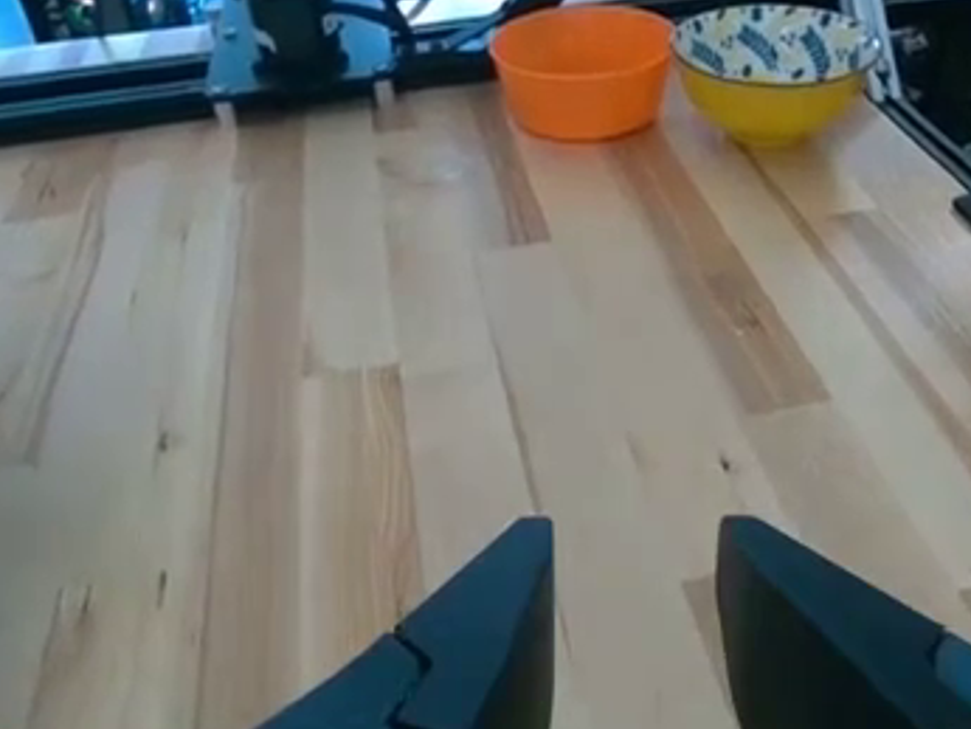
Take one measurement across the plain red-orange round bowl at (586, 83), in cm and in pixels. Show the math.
Physical size ≈ 10.1 cm
Edge pixels: (499, 73), (665, 73)
Size in the image = 665 - 499 = 166 px
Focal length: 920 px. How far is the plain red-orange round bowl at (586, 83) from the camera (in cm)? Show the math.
Depth = focal length · physical size / size in the image = 920 · 10.1 / 166 = 56.0 cm
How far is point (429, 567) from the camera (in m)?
0.33
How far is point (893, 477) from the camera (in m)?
0.35
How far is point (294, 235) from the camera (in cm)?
50.2
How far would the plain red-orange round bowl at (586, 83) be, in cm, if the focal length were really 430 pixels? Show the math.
Depth = focal length · physical size / size in the image = 430 · 10.1 / 166 = 26.2 cm
